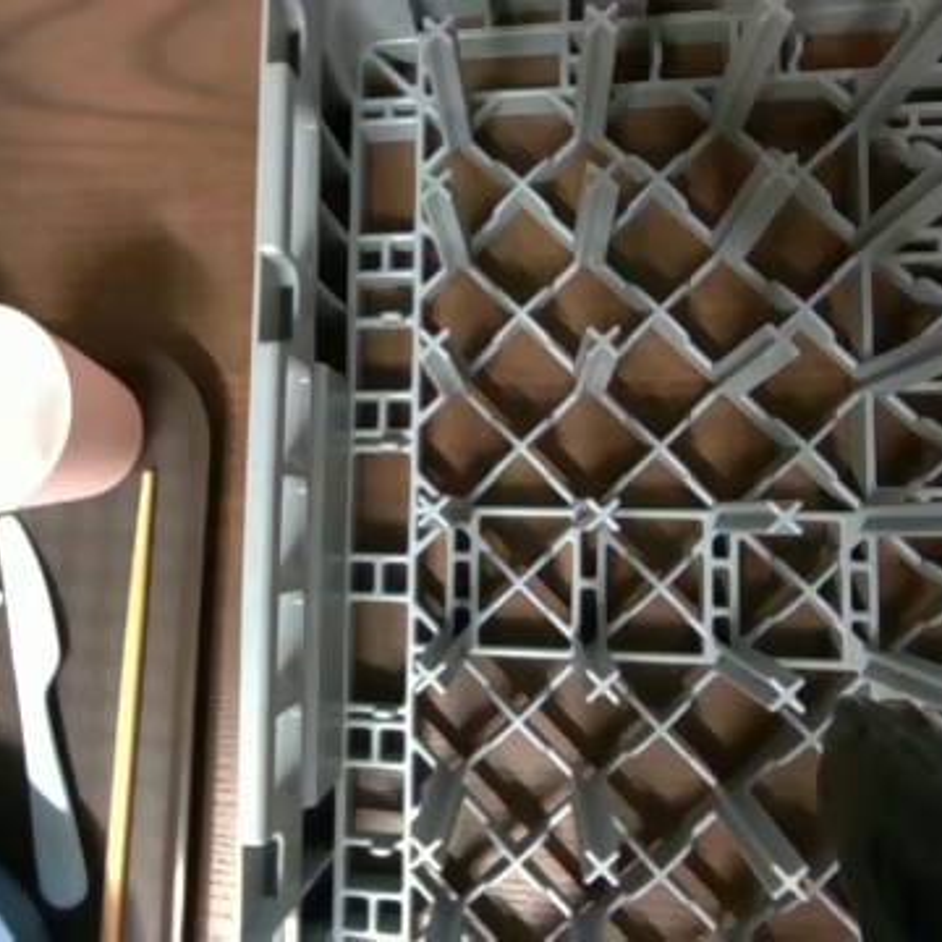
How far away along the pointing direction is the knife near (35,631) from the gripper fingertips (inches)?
9.4in
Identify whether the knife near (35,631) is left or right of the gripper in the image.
Left
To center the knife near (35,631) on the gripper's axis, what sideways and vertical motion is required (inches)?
6.3in left and 6.0in down
